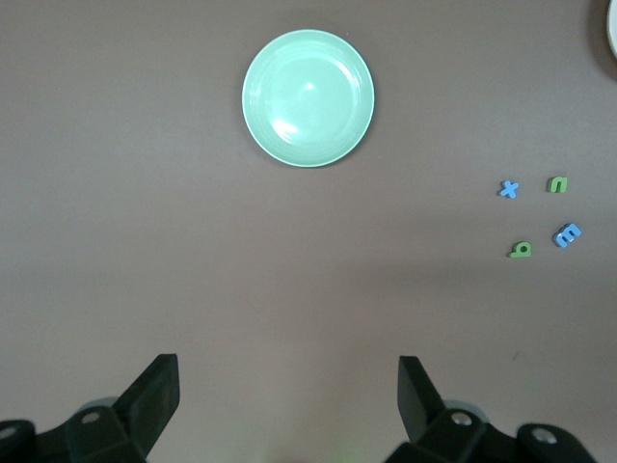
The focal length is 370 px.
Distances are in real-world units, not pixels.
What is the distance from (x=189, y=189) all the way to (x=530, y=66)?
56.8 cm

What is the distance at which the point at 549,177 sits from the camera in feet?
1.940

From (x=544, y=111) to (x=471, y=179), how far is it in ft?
0.489

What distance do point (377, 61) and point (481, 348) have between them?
50.5 centimetres

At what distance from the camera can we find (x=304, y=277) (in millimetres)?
631

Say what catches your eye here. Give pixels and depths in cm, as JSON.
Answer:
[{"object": "green plate", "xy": [308, 97], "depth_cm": 58.1}]

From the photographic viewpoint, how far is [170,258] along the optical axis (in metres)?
0.633

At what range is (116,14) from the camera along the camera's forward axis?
0.576 metres

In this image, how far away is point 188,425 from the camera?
68.3 centimetres

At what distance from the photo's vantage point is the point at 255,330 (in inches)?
25.53

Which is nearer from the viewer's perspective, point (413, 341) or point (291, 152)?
point (291, 152)

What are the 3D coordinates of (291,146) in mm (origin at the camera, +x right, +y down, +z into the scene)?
(-32, -142, 592)

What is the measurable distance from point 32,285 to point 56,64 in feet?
1.228

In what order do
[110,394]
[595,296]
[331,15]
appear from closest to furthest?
[331,15], [595,296], [110,394]

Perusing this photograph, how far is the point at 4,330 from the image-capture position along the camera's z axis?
0.666m

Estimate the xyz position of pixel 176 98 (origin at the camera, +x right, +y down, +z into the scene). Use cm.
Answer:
(-21.5, -21.8, 59.2)

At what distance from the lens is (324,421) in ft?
2.202
